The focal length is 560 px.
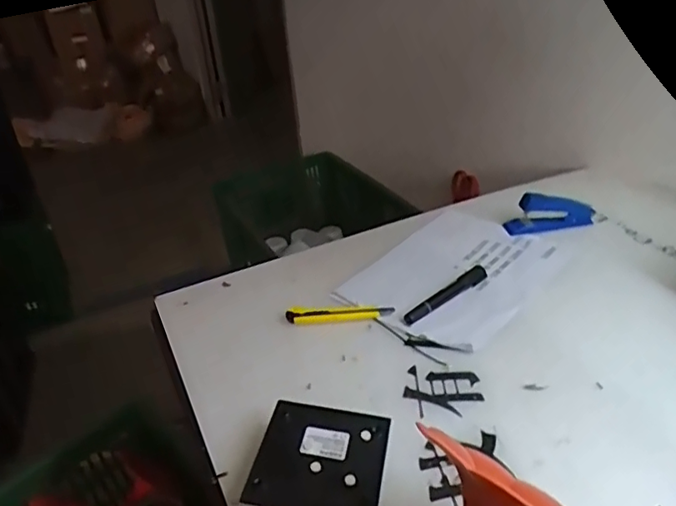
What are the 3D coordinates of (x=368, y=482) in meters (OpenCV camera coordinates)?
(0.025, 0.188, 0.457)

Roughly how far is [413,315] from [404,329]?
21mm

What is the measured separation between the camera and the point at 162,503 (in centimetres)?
93.5

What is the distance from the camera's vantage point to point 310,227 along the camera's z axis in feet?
7.204

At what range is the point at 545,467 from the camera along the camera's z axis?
0.491 meters

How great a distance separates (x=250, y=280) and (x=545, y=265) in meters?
0.404

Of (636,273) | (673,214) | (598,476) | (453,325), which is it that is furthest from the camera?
(673,214)

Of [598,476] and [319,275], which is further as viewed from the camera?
[319,275]

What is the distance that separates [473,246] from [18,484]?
31.87 inches

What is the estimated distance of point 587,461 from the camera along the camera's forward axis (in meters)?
0.489

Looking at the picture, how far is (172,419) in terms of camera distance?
38.27 inches

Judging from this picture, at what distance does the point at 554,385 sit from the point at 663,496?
5.47 inches

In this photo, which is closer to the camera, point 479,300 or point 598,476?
point 598,476

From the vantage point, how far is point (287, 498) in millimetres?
449

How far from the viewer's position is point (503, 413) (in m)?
0.544

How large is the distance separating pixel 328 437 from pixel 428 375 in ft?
0.480

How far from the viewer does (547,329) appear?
646 mm

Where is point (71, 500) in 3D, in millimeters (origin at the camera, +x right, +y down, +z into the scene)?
(-448, 417, 940)

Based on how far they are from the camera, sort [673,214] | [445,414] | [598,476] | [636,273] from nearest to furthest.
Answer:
[598,476] → [445,414] → [636,273] → [673,214]

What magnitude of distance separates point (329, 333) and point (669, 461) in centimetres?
36.0

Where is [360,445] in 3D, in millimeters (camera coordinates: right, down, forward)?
(20, 171, 494)

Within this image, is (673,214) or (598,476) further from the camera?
(673,214)

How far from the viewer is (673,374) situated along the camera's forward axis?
57.4 centimetres
